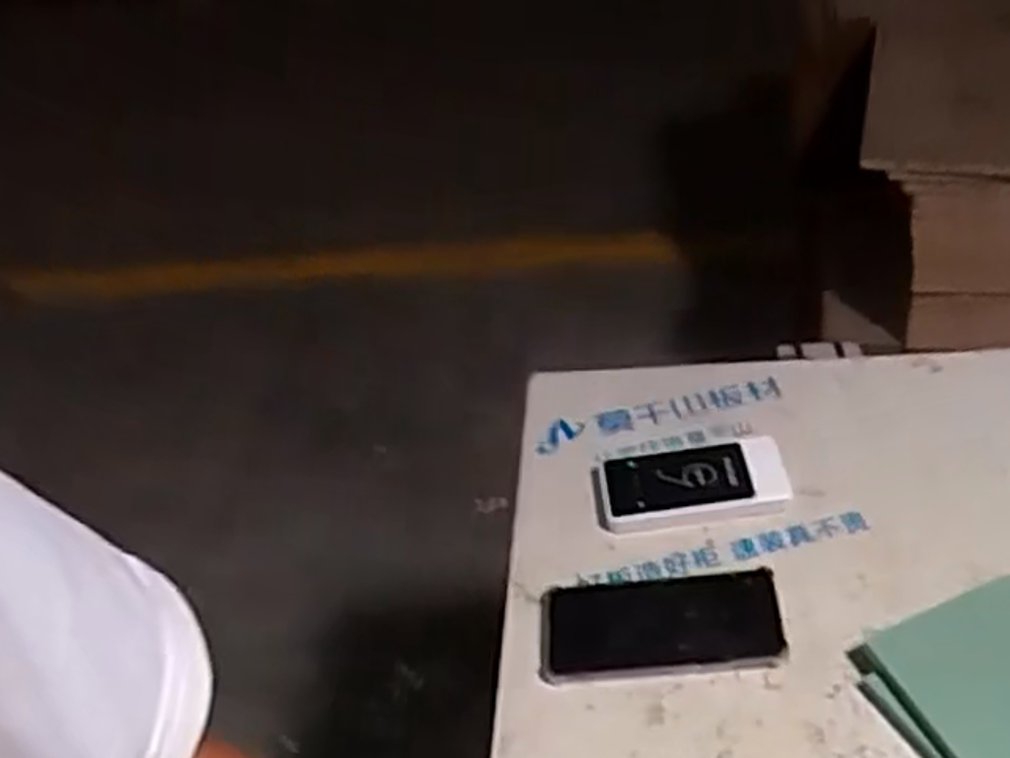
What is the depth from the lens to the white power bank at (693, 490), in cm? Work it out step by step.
Opposite edges: (594, 501), (786, 469)
True size across the line of sight ≈ 15.2 cm
Size in pixels = √((786 − 594)² + (501 − 469)²) = 195 px
Focal length ≈ 1050 px
Distance = focal length × true size / size in pixels = 1050 × 15.2 / 195 = 81.8 cm
